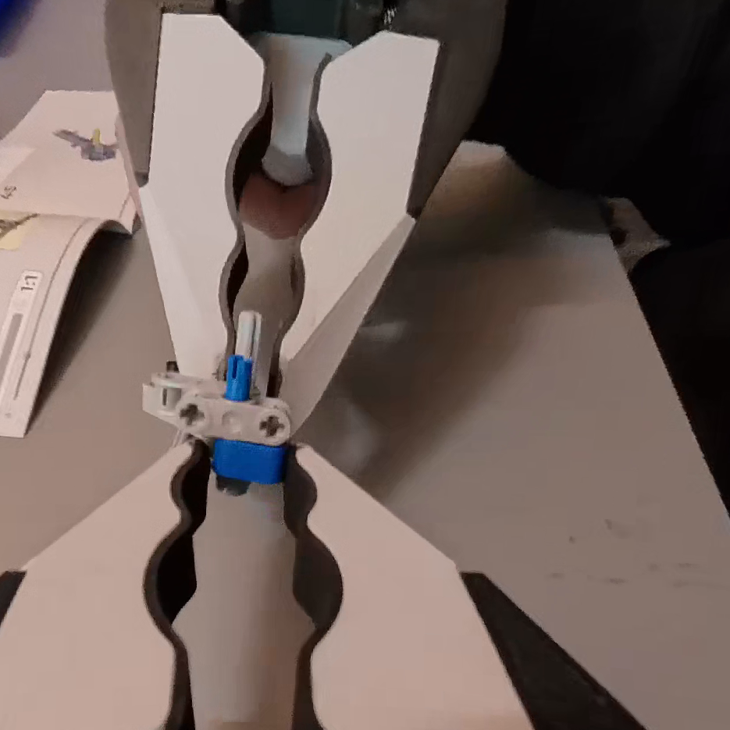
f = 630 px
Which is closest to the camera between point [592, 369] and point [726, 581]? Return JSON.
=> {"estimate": "point [726, 581]"}
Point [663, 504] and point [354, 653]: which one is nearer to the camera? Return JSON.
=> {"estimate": "point [354, 653]"}
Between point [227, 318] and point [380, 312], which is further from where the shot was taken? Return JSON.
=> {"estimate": "point [380, 312]"}
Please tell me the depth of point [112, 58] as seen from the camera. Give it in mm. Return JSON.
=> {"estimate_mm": 159}
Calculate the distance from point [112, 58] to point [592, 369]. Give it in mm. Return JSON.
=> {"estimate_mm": 181}
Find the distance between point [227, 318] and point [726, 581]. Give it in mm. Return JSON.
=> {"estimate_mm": 157}
